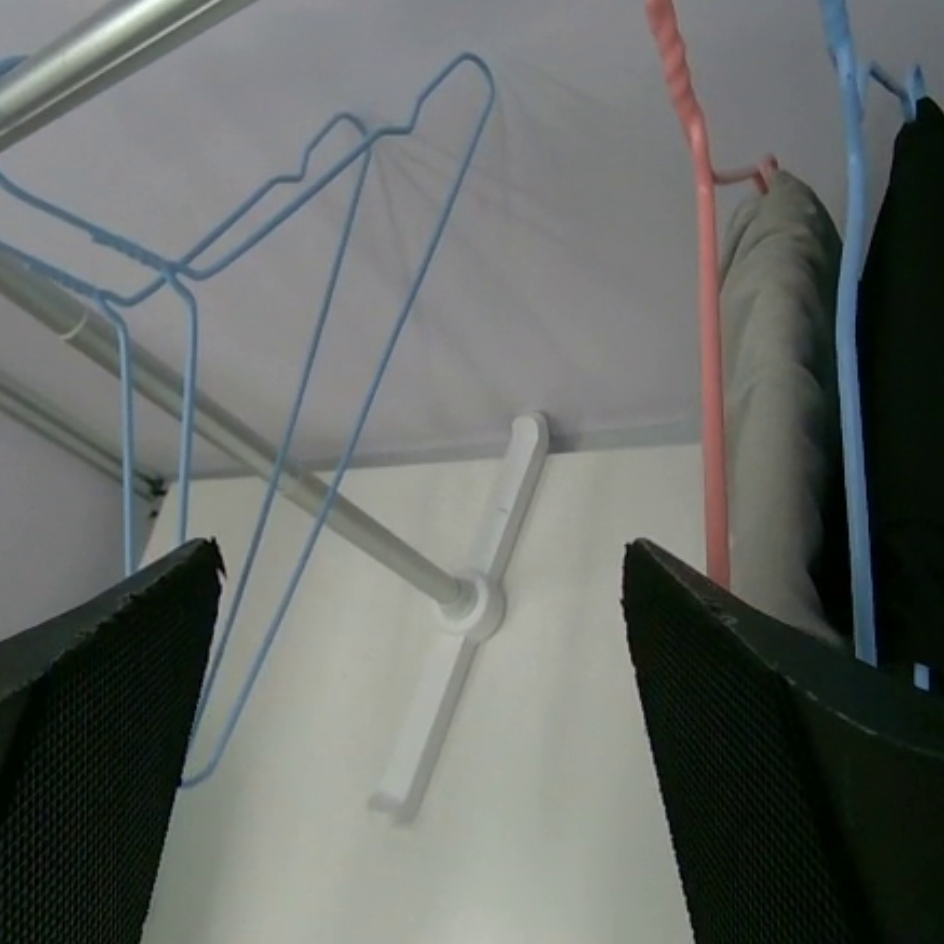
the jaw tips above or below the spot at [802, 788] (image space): above
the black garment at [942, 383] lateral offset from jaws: 17 cm right
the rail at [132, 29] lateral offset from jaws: 8 cm left
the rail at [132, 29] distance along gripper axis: 17 cm
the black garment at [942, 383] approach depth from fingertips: 11 cm
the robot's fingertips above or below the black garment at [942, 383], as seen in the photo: below
